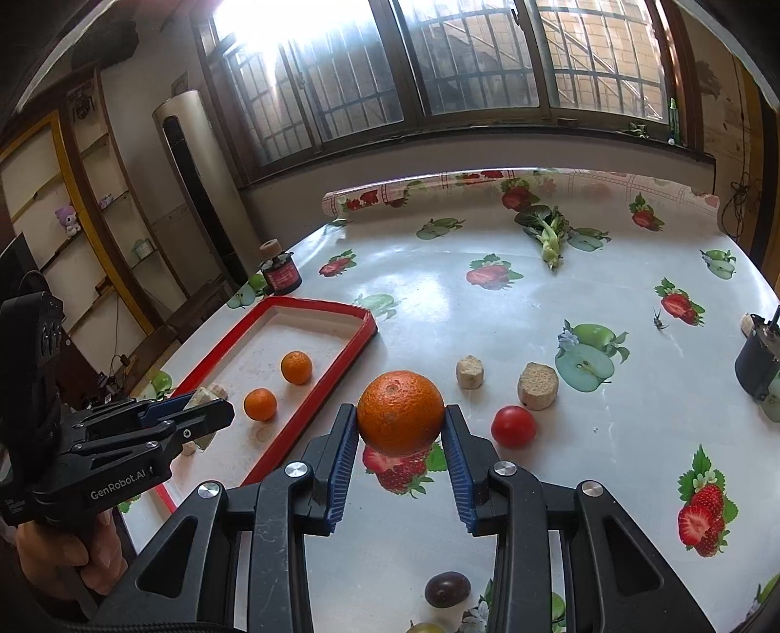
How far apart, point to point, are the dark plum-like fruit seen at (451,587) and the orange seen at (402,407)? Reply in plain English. Measured in 3D, the distance from the dark plum-like fruit seen at (451,587) to the orange seen at (402,407) is 12.4 cm.
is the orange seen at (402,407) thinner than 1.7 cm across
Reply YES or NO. NO
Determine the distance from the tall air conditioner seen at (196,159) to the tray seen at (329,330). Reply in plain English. distance from the tall air conditioner seen at (196,159) to the tray seen at (329,330) is roughly 186.0 cm
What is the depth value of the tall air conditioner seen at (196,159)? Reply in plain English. The camera is separated from the tall air conditioner seen at (196,159) by 131.1 cm.
